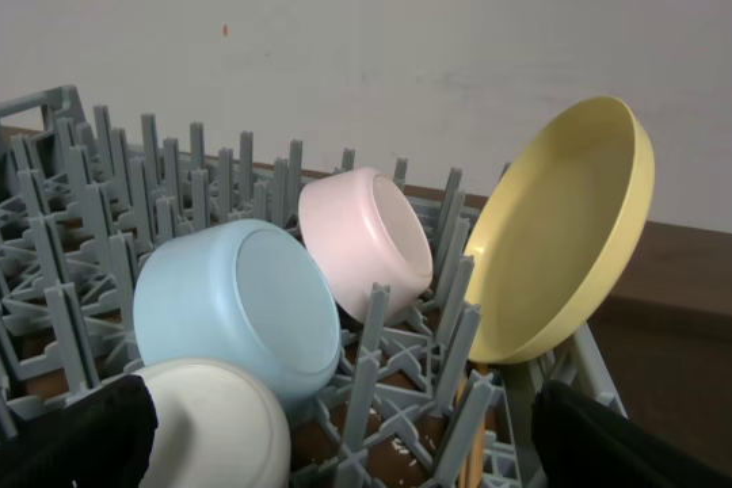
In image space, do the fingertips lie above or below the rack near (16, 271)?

below

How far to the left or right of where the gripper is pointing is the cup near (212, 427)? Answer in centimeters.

4 to the left

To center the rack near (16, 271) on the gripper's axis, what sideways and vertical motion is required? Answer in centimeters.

26 to the left; 10 down

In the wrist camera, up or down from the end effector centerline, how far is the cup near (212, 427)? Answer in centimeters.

3 down

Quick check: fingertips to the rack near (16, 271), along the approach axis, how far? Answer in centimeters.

23

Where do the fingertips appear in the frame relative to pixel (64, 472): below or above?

above

